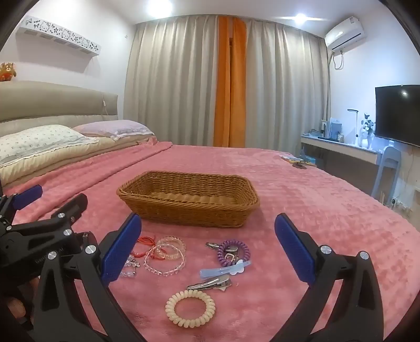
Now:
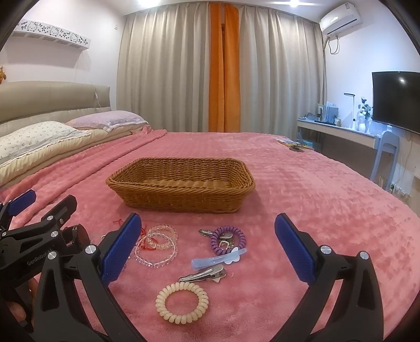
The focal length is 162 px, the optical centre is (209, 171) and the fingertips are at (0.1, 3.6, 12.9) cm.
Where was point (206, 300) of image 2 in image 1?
[213, 306]
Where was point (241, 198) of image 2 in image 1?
[246, 214]
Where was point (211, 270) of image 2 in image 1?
[218, 280]
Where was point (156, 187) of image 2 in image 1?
[167, 201]
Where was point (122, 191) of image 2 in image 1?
[133, 203]
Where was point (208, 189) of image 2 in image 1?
[216, 205]
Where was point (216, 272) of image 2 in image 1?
[223, 281]
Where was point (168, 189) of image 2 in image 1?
[178, 203]
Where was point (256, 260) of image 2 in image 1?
[260, 272]
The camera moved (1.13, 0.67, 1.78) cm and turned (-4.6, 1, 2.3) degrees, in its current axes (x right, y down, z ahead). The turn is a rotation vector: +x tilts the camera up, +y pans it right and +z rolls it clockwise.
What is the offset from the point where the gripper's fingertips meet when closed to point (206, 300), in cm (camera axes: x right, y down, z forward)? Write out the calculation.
Match in image 1: (213, 306)
Lens distortion: too large to triangulate
Depth by eye ~ 12.9 cm
Right of the camera ~ -0.3 cm
Down from the camera ~ 13.4 cm
Offset = (right, down, depth) - fingertips = (-0.3, 13.4, 12.9) - (0.1, 3.6, 12.9) = (-0.4, 9.8, 0.0) cm
Between the fingers? no
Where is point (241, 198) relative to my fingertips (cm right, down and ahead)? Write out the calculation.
Match in image 1: (246, 214)
Lens distortion: small
Without the rotation = (246, 214) rotated by (4.6, -1, -2.3) degrees = (244, 199)
Disparity in x = 244 - 241 = 3 px, too small to triangulate
Depth by eye ~ 26.8 cm
Right of the camera ~ 5.5 cm
Down from the camera ~ 4.6 cm
Offset = (right, down, depth) - fingertips = (5.5, 4.6, 26.8) - (0.1, 3.6, 12.9) = (5.4, 1.0, 13.9) cm
Between the fingers? no
